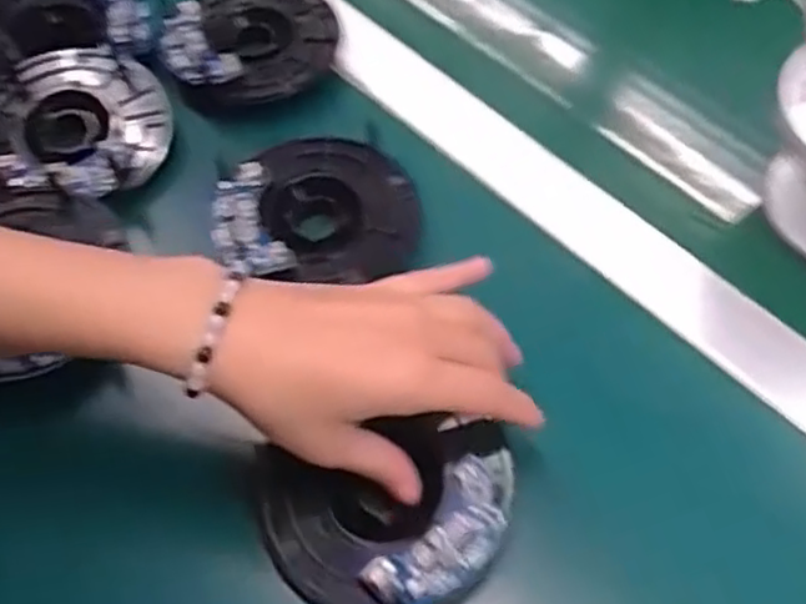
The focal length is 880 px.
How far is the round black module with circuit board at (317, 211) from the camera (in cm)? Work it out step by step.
Opposite edges: (210, 212), (422, 212)
True size ≈ 10.6 cm
Size in pixels = 422 − 210 = 212 px
Distance = focal length × true size ÷ size in pixels = 880 × 10.6 ÷ 212 = 44.0 cm
